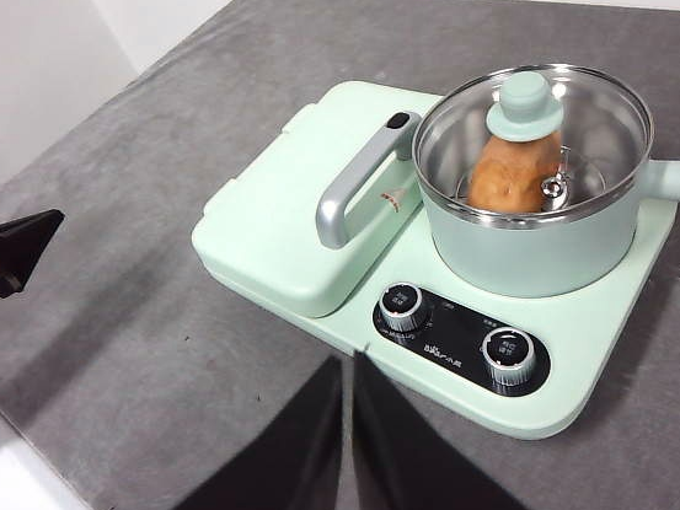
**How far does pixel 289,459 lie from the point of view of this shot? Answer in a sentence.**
It's 8.0 cm away.

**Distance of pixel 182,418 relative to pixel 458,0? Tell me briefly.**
approx 67.5 cm

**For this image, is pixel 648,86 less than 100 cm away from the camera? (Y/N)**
Y

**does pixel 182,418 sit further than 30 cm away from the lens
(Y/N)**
Y

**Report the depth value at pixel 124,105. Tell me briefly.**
Estimated at 88.0 cm.

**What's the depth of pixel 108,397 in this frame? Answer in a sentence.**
It's about 52.4 cm away.

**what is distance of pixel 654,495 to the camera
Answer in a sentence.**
I'd estimate 35.4 cm.

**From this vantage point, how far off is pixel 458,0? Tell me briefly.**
About 80.0 cm from the camera.

